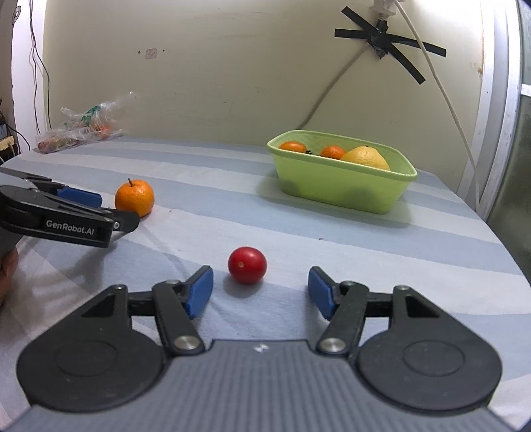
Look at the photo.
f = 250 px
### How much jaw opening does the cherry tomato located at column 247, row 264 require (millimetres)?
around 25 millimetres

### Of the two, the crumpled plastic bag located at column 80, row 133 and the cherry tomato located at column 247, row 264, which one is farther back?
the crumpled plastic bag

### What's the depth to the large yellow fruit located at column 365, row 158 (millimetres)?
around 244 millimetres

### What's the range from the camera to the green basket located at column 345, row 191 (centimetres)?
around 25.0 centimetres

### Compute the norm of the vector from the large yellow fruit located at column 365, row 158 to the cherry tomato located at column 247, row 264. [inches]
around 7.0 inches

